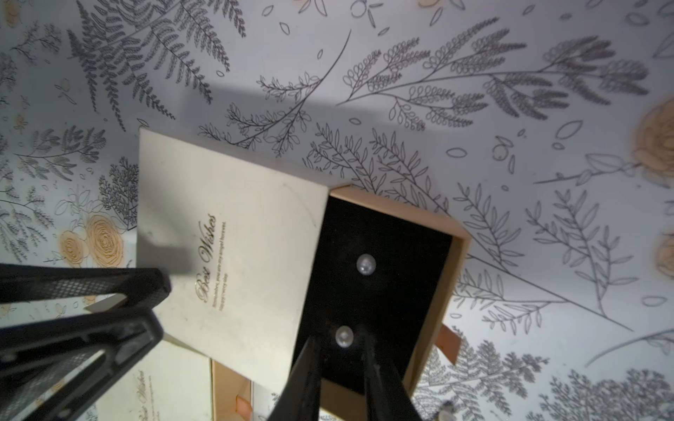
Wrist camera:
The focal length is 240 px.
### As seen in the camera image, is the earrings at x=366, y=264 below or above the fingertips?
above

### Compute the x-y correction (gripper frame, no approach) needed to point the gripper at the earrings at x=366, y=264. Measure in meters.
right by 0.010 meters; up by 0.030 meters

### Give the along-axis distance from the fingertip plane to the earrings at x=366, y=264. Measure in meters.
0.011 meters

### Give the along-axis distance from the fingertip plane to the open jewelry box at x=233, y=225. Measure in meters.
0.023 meters

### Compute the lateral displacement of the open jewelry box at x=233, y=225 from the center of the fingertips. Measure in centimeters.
left by 4.5 centimeters

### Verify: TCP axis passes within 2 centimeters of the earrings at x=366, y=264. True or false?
false

